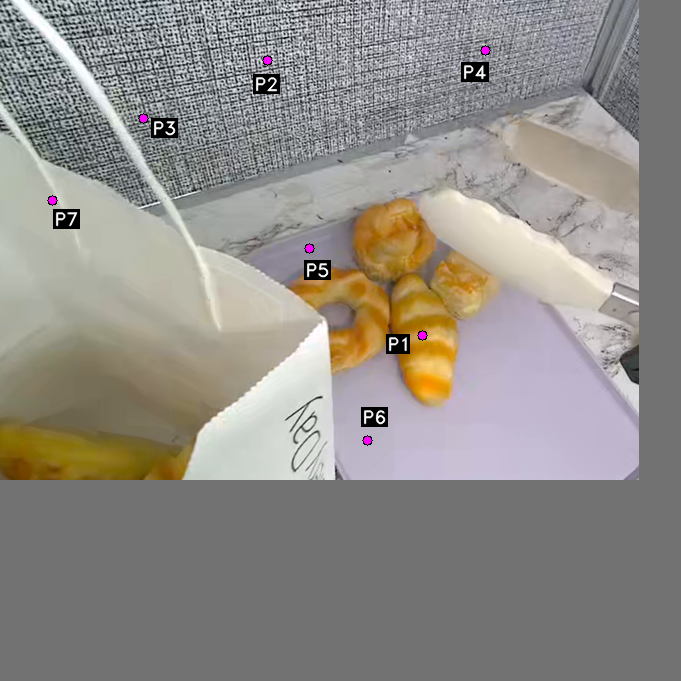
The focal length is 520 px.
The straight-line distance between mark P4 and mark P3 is 42.9 cm.
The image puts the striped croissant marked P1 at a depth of 47.4 cm.
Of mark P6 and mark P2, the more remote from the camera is mark P2.
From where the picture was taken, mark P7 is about 28.7 cm away.
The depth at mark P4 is 71.0 cm.
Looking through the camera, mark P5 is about 58.4 cm away.
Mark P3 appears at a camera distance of 60.1 cm.
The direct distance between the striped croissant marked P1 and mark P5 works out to 16.6 cm.
